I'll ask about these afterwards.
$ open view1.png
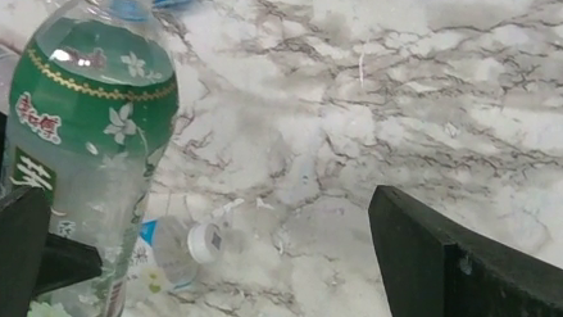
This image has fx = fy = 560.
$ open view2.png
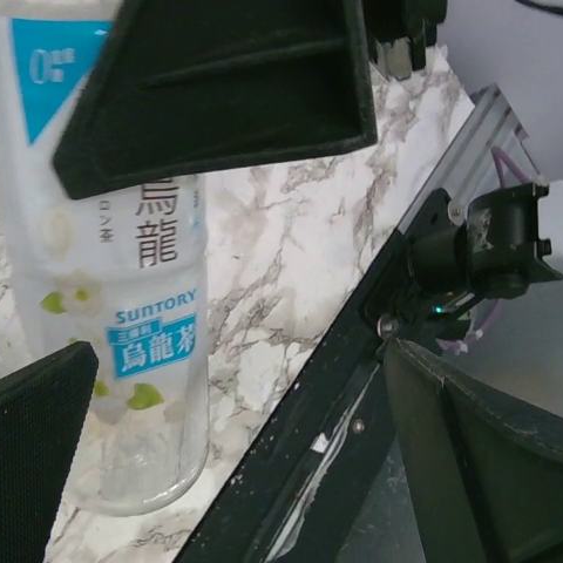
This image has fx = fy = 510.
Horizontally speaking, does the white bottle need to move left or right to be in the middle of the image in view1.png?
Right

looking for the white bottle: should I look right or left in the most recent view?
Left

